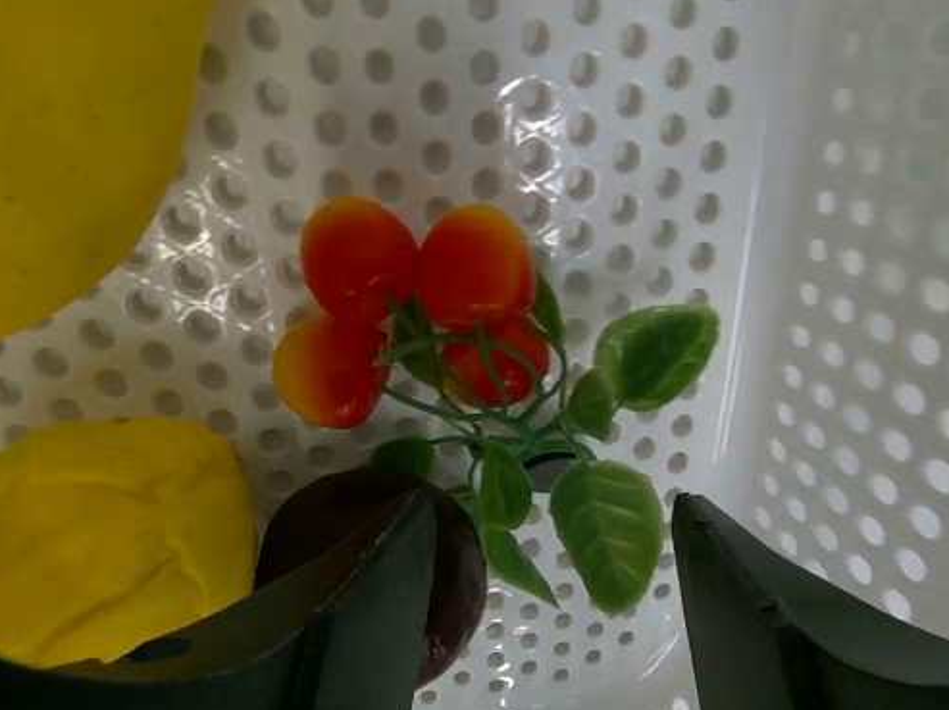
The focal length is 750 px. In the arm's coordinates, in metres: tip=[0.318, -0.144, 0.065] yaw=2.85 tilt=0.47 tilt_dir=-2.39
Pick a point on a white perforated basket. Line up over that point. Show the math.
White perforated basket: at (901, 160)
Spot straight below the gripper: (553, 502)
Gap right in the image ≈ 0.073 m
Gap up in the image ≈ 0.065 m
Image right, in the arm's axes = (cos(yaw), sin(yaw)) = (cos(2.85), sin(2.85)) = (-0.958, 0.287)
Image up, in the arm's axes = (-sin(yaw), cos(yaw)) = (-0.287, -0.958)
Move = gap right × image right + gap up × image up = 0.073 × (-0.958, 0.287) + 0.065 × (-0.287, -0.958) = (-0.089, -0.041) m
Goal = tip + move = (0.318, -0.144) + (-0.089, -0.041) = (0.229, -0.185) m
Distance to move = √((-0.089)² + (-0.041)²) = 0.098 m
Lined up already (within 0.02 m)? 0.098 ≥ 0.02, so no
